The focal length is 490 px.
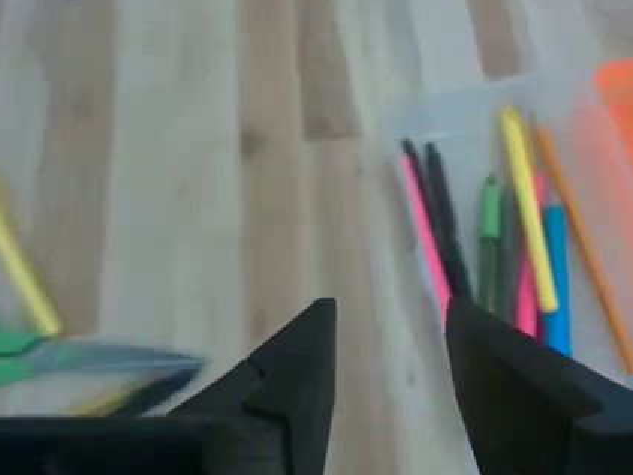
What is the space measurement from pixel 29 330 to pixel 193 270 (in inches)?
3.97

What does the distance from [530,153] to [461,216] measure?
0.204ft

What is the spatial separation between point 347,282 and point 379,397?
2.71 inches

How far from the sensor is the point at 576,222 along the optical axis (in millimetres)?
288

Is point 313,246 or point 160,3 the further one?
point 160,3

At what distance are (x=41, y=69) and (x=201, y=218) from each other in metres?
0.170

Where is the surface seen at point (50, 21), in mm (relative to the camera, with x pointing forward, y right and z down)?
(373, -198, -161)

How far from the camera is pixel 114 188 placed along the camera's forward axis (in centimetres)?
32.5

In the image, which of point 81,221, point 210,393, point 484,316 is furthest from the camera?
point 81,221

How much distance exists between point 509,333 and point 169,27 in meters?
0.360

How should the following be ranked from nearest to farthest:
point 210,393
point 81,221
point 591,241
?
point 210,393, point 591,241, point 81,221

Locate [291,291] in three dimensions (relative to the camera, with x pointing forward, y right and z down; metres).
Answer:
(0.297, -0.015, 0.032)

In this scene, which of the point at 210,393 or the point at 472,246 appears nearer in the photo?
the point at 210,393

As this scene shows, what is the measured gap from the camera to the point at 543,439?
0.063 metres

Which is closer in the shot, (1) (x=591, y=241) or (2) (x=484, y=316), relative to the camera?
(2) (x=484, y=316)

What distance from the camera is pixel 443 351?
0.919 feet

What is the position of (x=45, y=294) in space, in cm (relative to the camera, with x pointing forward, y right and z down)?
(30.4, -16.3, 3.4)

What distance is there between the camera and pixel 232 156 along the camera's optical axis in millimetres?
328

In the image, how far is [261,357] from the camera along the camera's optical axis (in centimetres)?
7.7

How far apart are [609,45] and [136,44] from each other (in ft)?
1.140

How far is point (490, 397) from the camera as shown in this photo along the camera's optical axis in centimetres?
8.1

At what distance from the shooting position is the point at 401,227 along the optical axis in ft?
1.005

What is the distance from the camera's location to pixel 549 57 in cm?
34.3
